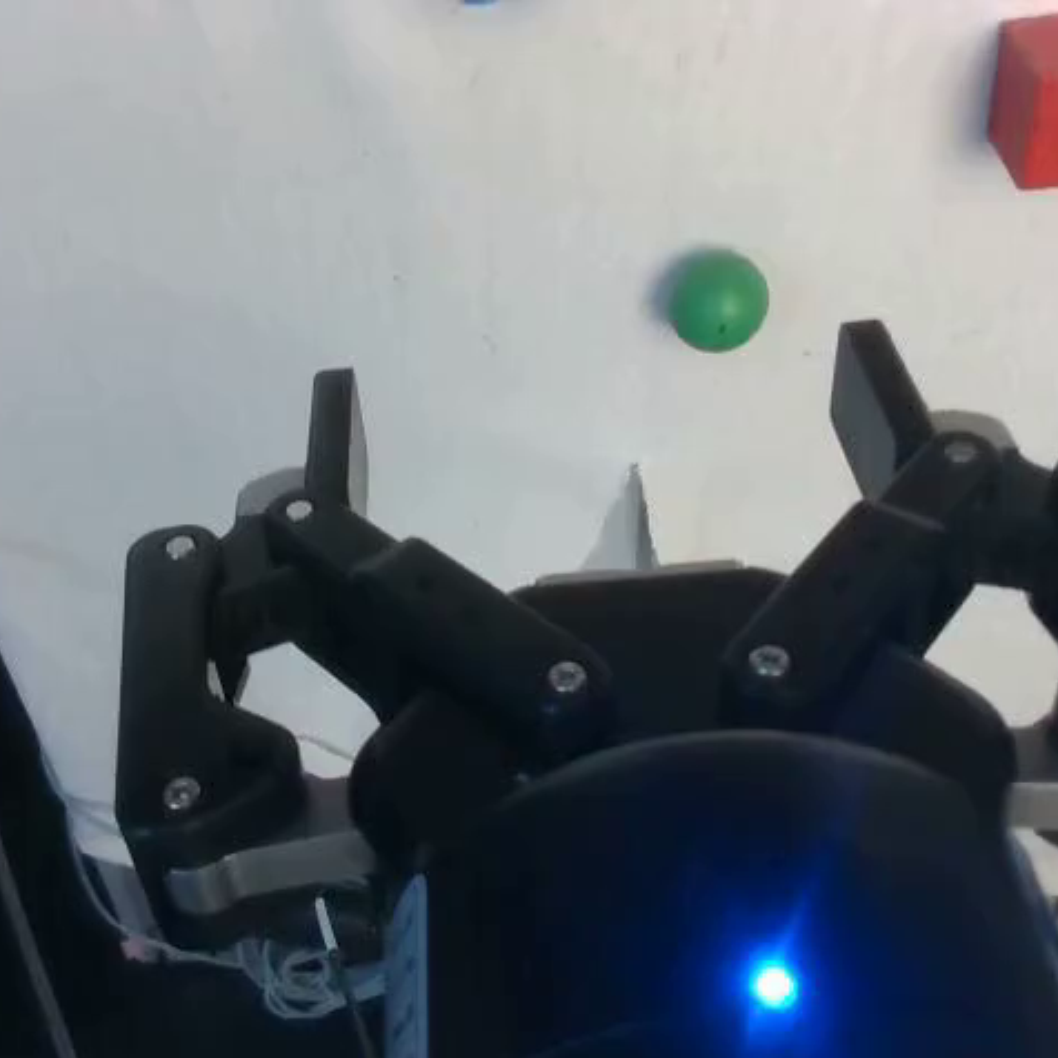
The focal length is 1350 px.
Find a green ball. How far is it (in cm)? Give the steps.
Location: (723, 294)
Endpoints: (719, 252), (719, 350)
Size in pixels = 350 - 252 = 98 px
Real size ≈ 4.2 cm
Distance = focal length * real size / size in pixels = 1350 * 4.2 / 98 = 57.9 cm
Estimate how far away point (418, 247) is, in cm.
60.9
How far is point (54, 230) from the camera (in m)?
0.606
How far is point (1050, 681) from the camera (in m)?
0.809
